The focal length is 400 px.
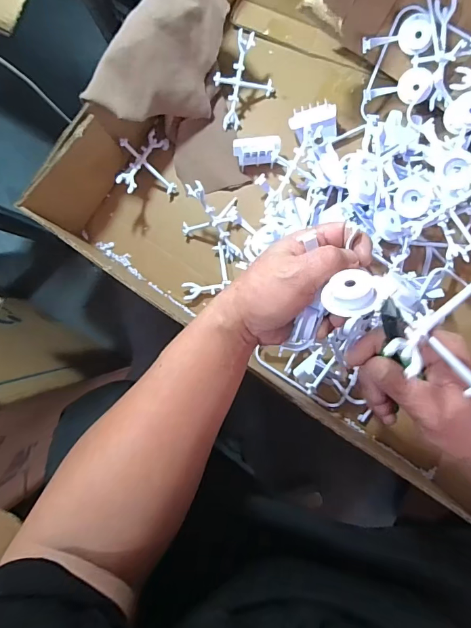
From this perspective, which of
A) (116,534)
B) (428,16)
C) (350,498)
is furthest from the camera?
(350,498)

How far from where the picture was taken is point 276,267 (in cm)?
29.1

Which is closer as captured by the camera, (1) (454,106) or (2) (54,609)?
(2) (54,609)

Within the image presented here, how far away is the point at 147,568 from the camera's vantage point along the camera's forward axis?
30.2 cm

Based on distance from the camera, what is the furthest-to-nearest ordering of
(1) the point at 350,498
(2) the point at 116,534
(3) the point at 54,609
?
(1) the point at 350,498 → (2) the point at 116,534 → (3) the point at 54,609

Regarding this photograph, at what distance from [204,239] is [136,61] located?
21.9 cm

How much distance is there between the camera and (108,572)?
0.279 m

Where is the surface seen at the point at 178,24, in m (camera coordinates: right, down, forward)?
(-0.063, -0.322, 0.432)

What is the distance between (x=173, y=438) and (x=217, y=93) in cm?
45.5

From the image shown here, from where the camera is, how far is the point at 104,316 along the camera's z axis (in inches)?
33.21

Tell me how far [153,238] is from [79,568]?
38.9cm

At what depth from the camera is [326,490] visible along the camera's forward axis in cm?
81.3

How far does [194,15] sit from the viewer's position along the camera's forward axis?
438 millimetres

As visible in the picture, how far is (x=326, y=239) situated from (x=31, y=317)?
2.115 ft

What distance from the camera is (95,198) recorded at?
0.550 m

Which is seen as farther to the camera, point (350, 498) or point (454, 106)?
point (350, 498)

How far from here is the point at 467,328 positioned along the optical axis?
0.527 metres

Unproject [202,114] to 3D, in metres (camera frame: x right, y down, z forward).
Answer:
(-0.043, -0.264, 0.519)

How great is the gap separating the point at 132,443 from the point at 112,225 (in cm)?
35.7

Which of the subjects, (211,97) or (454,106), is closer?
(454,106)

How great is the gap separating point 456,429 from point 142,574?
24.1cm

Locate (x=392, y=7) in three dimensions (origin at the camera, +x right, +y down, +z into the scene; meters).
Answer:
(0.184, -0.361, 0.444)

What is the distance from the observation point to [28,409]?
1.636 feet
